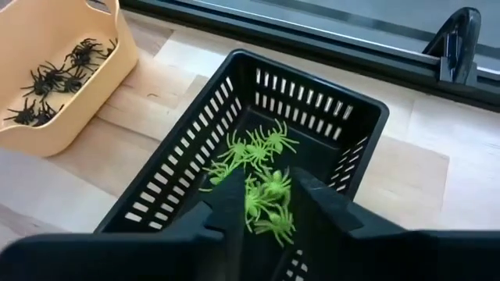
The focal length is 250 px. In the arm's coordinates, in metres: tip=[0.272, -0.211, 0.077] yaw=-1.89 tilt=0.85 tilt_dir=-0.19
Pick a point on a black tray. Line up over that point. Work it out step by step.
Black tray: pixel (180, 156)
Going straight down, the gripper lands at: (278, 215)
Offset right in the picture ≈ -0.063 m
Offset up in the picture ≈ 0.033 m
Picture right, in the arm's axes = (cos(yaw), sin(yaw)) = (cos(-1.89), sin(-1.89)) = (-0.314, -0.949)
Picture up, in the arm's axes = (-sin(yaw), cos(yaw)) = (0.949, -0.314)
Move = offset right × picture right + offset up × picture up = -0.063 × (-0.314, -0.949) + 0.033 × (0.949, -0.314) = (0.051, 0.049) m
Goal = tip + move = (0.272, -0.211) + (0.051, 0.049) = (0.323, -0.162) m
Length of the move = √(0.051² + 0.049²) = 0.071 m
Lined up before the move (within 0.02 m)? 0.071 ≥ 0.02, so no
